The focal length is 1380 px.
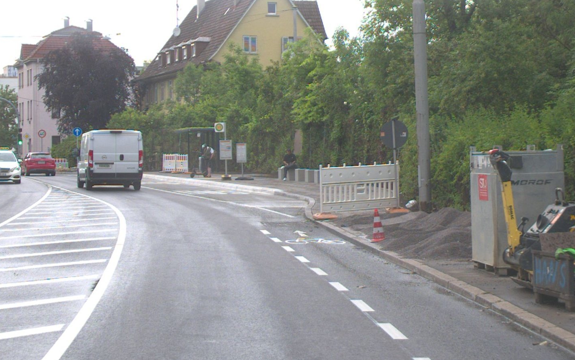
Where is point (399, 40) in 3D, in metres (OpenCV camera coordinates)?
(3.64, -4.47, 44.59)

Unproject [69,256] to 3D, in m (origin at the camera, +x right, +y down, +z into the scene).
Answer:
(-3.09, 1.08, 19.58)

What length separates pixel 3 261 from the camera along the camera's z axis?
18750 millimetres

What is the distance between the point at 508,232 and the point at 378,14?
96.5 feet

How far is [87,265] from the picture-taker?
59.6 ft

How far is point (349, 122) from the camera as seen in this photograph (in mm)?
56692

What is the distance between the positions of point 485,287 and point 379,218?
1159 cm

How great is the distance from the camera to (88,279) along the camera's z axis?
1611 cm

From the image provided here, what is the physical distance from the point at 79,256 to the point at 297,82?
49314 mm

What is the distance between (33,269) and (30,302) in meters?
3.94

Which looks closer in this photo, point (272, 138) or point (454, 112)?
point (454, 112)

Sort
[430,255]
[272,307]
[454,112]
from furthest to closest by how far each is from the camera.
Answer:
[454,112] → [430,255] → [272,307]

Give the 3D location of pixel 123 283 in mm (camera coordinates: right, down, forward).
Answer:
(-1871, 1169, 15736)

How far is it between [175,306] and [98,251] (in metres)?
7.41

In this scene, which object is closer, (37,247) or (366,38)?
(37,247)

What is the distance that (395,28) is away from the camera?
44.4 m

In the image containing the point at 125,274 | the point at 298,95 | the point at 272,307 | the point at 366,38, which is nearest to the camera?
the point at 272,307

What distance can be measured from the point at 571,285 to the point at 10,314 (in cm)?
509

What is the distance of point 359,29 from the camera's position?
53.2 m

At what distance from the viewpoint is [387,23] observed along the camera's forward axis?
1742 inches

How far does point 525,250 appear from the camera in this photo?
13852 mm

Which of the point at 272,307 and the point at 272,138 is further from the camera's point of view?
the point at 272,138

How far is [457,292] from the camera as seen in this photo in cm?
1536
